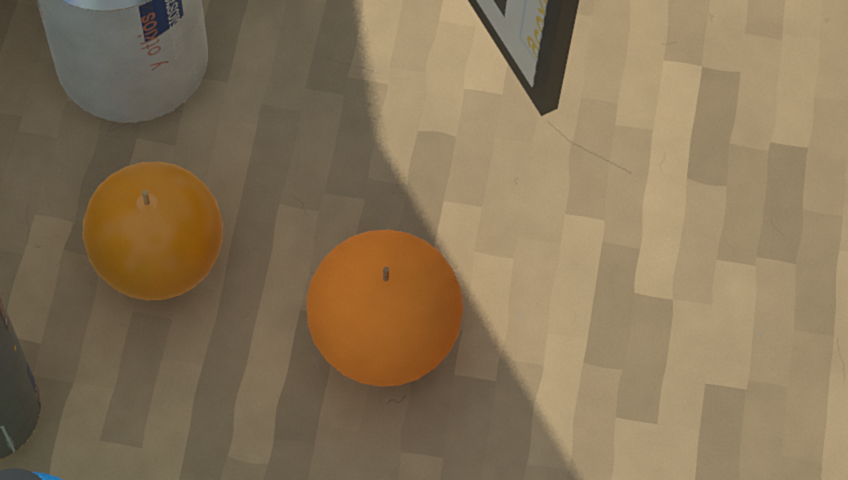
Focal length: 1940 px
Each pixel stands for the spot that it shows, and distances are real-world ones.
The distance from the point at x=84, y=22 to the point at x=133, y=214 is 8.7 cm.
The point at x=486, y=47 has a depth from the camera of 95.7 cm.
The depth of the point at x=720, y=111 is 94.7 cm.
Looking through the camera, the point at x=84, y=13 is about 84.0 cm away.
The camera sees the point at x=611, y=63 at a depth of 95.6 cm.
